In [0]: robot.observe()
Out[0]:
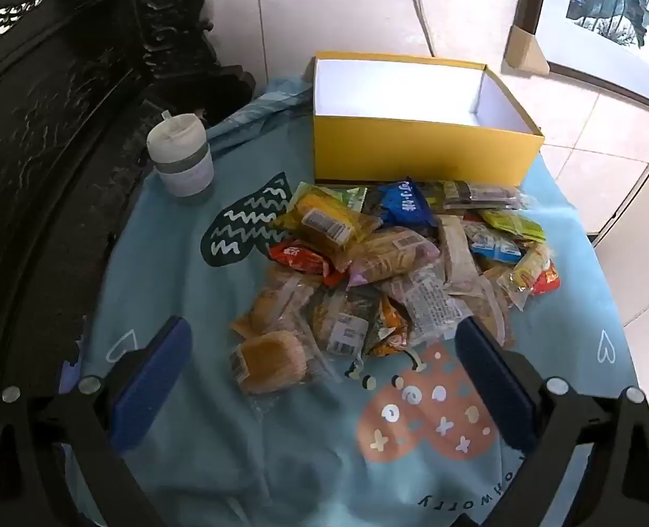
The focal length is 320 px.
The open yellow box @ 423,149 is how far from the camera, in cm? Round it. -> About 38 centimeters
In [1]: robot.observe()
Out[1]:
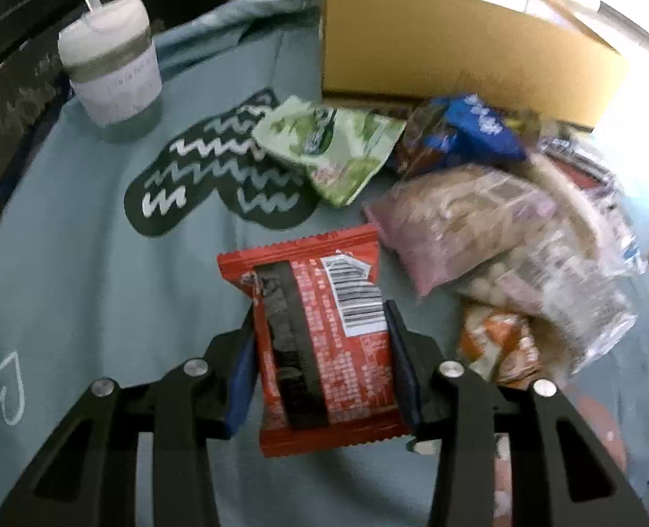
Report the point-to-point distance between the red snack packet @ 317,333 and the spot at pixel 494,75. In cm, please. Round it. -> About 26 centimeters
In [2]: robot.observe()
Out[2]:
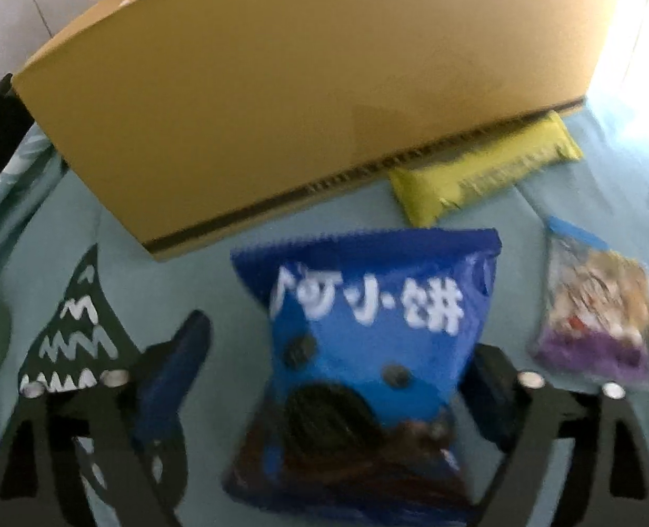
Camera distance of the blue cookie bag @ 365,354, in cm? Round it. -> About 7 centimeters
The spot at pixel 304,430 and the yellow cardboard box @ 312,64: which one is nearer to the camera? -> The spot at pixel 304,430
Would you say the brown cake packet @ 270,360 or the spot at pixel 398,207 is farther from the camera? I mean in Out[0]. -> The spot at pixel 398,207
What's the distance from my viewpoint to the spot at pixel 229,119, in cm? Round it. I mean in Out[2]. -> About 10 centimeters
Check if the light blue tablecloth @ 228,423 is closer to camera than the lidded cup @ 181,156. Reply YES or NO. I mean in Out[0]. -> YES
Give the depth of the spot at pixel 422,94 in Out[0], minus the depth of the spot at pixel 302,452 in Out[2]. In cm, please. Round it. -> 46 centimeters
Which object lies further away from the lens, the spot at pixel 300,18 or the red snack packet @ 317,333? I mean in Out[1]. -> The spot at pixel 300,18
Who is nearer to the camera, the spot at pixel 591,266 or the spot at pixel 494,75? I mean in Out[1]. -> The spot at pixel 591,266
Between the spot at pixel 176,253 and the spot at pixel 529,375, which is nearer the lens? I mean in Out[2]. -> The spot at pixel 529,375
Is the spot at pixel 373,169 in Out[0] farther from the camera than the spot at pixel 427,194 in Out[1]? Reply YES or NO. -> YES
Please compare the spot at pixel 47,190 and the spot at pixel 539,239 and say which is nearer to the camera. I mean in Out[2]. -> The spot at pixel 539,239
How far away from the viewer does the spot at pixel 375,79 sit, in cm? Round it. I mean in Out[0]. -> About 50 centimeters
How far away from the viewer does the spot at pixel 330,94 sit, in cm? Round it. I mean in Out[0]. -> About 53 centimeters
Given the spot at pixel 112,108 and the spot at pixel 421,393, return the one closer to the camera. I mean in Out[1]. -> The spot at pixel 421,393
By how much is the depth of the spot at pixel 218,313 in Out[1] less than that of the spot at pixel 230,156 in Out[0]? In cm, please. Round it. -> 31 centimeters
